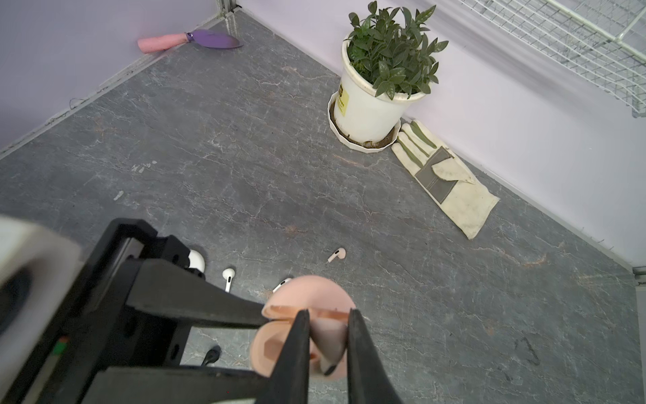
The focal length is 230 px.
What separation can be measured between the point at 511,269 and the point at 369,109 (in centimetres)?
40.5

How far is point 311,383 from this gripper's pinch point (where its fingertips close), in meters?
0.292

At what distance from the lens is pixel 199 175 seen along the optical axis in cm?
39.3

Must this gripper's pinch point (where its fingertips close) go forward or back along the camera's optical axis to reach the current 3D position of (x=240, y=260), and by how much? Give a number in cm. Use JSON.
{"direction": "forward", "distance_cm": 26.0}

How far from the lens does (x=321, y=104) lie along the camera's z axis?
1.674ft

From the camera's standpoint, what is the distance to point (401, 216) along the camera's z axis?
17.42 inches

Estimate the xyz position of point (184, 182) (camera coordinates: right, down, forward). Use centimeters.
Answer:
(-24.1, -1.8, 38.3)

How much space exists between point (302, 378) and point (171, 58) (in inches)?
23.96

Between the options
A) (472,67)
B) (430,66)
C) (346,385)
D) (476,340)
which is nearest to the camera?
(346,385)

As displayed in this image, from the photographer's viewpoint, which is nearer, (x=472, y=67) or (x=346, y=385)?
(x=346, y=385)

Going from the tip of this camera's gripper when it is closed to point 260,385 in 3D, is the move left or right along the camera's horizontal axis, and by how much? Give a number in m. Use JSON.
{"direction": "left", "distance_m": 0.028}

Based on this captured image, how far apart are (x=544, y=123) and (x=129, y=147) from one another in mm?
761

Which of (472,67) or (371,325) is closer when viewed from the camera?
(371,325)

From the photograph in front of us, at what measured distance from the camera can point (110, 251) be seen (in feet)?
0.369

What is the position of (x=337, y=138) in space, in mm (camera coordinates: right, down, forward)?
(24, -110, 479)

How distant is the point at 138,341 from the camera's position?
106mm

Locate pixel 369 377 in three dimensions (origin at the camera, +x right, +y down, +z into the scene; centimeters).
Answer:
(1.1, 4.6, 6.1)

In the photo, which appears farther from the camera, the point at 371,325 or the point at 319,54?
the point at 319,54

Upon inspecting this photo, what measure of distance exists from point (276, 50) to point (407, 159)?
0.395 meters

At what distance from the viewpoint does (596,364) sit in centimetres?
40.9

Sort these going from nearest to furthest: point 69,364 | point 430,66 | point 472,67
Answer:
1. point 69,364
2. point 430,66
3. point 472,67

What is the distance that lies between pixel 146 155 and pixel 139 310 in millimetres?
382

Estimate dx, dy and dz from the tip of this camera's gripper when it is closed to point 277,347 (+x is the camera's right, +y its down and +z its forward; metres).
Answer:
(-0.021, 0.014, 0.007)

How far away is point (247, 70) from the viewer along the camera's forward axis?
505 mm

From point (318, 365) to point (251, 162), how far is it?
1.226 ft

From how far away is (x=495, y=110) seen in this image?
46.4 centimetres

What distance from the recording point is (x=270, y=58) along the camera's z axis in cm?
53.3
